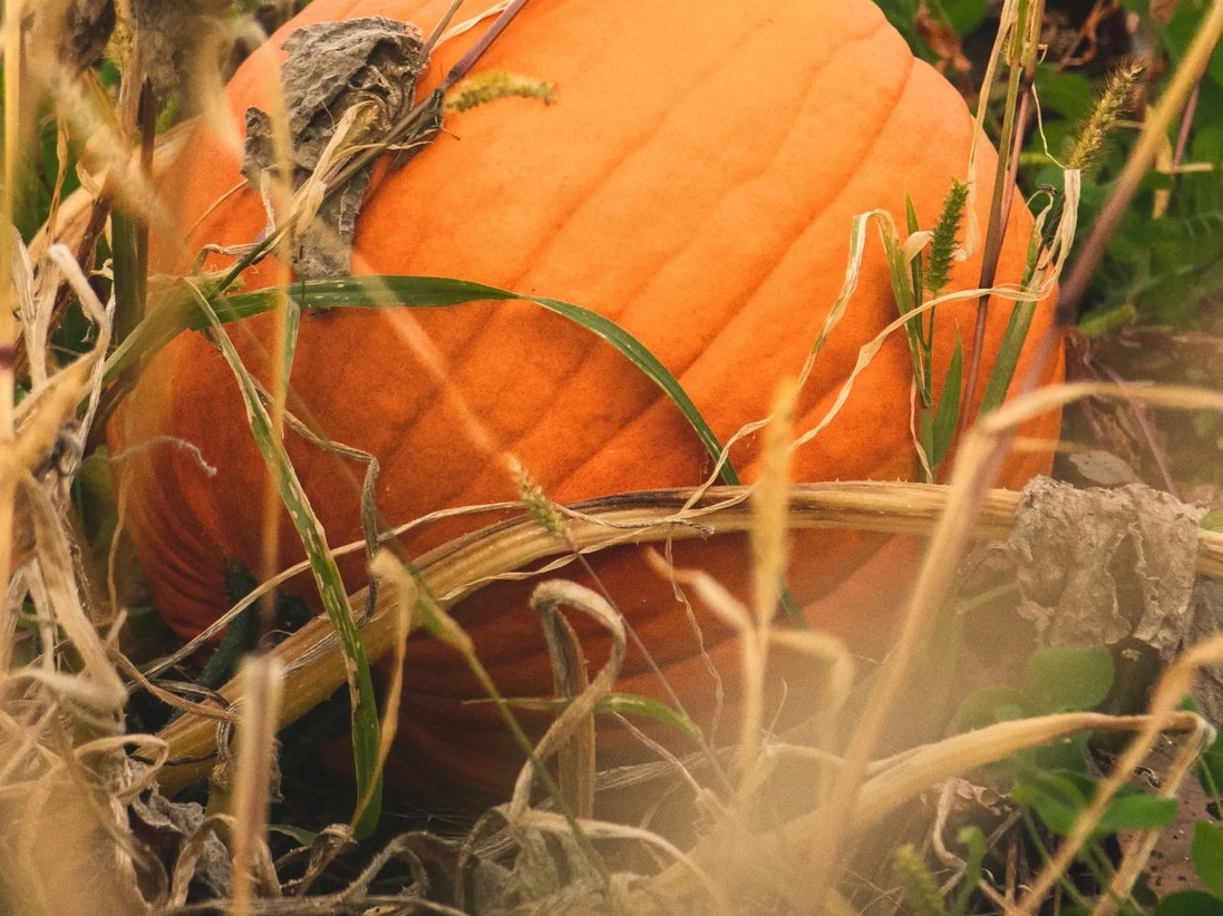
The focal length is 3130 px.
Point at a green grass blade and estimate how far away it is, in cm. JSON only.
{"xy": [394, 295], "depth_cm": 105.0}
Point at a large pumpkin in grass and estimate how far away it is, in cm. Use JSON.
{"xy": [615, 231], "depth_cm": 109.3}
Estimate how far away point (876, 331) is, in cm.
110.8
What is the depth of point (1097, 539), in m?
1.048
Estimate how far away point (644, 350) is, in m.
1.067
